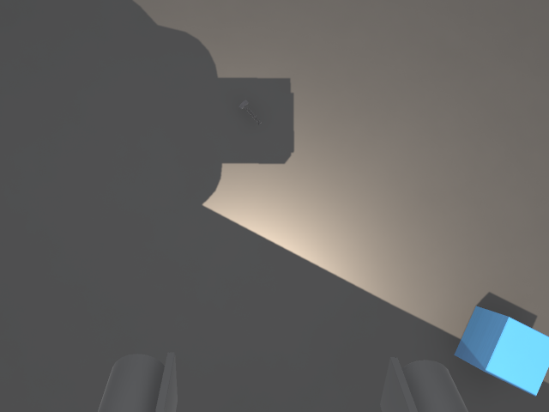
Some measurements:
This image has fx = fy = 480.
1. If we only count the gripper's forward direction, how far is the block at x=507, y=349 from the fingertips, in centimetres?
16.4 cm
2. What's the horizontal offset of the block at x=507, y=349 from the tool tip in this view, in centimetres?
right: 16.9 cm
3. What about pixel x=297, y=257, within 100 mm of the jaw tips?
no
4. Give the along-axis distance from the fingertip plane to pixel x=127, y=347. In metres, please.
0.178 m
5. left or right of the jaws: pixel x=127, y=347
left
